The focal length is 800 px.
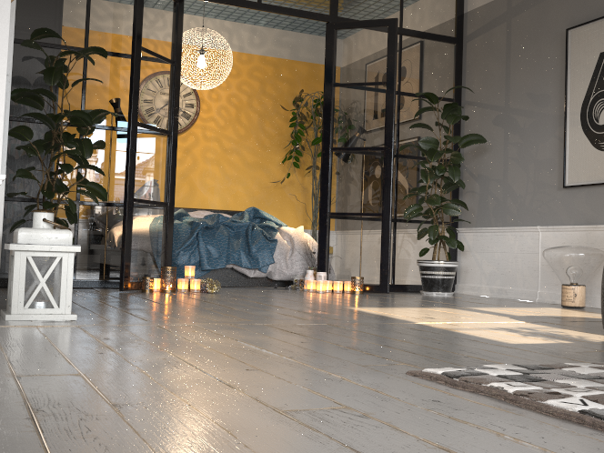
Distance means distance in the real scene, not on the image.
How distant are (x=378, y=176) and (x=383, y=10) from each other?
158 centimetres

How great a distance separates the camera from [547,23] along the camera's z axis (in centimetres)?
634

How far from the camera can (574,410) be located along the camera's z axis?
5.47ft

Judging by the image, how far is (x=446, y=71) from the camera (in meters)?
7.38

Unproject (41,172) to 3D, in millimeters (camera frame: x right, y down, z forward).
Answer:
(-1900, -398, 6010)

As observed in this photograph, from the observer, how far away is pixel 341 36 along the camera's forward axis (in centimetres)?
688

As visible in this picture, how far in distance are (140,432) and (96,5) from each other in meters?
5.28

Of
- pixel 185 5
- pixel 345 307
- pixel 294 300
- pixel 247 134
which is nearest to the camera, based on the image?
pixel 345 307

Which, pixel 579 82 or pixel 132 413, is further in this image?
pixel 579 82

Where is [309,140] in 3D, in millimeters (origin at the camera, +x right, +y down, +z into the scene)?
(93, -1002, 9360)

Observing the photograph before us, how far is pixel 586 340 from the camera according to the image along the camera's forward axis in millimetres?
3316

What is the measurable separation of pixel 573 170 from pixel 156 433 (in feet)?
16.7

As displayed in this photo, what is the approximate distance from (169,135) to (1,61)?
3.04 m

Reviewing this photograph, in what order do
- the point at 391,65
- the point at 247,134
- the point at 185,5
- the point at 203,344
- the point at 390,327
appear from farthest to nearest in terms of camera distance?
the point at 247,134 → the point at 185,5 → the point at 391,65 → the point at 390,327 → the point at 203,344

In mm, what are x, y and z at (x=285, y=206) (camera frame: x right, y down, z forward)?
(-196, -245, 9604)

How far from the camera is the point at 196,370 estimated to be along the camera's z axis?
2.24 meters

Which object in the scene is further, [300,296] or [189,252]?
[189,252]

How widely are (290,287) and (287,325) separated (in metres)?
3.31

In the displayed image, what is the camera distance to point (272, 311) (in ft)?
14.5

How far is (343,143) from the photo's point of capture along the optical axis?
6829mm

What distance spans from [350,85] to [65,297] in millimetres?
3855

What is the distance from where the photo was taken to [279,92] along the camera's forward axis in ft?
31.5

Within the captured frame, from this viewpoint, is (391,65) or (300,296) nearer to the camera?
(300,296)
